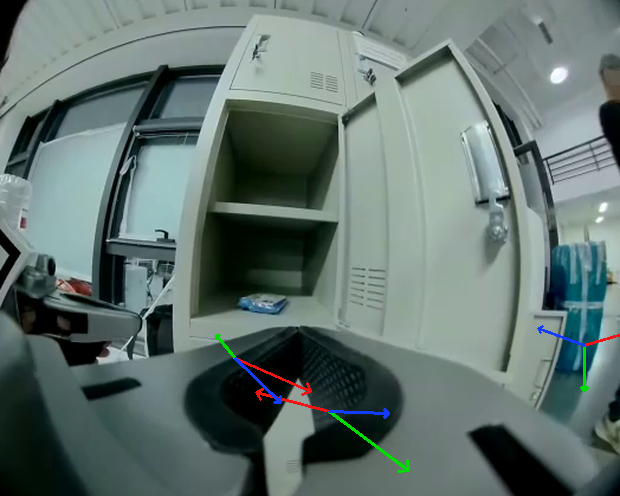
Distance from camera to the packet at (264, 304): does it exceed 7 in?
Yes.

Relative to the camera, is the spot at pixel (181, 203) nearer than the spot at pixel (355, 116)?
No.

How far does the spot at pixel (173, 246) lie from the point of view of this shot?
32.9 in.

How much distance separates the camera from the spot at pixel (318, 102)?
12.4 in.

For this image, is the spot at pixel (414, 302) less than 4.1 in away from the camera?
No.

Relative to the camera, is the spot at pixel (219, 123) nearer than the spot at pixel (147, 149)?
Yes.

